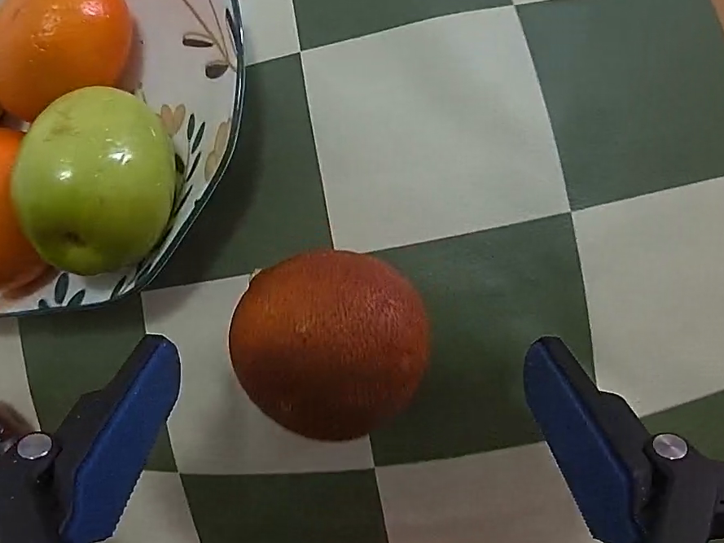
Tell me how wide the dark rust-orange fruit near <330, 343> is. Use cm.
5.2 centimeters

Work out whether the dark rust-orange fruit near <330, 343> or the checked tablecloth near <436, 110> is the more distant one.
The checked tablecloth

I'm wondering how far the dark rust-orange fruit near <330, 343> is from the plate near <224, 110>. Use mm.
82 millimeters

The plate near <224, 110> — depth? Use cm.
15.4 centimeters

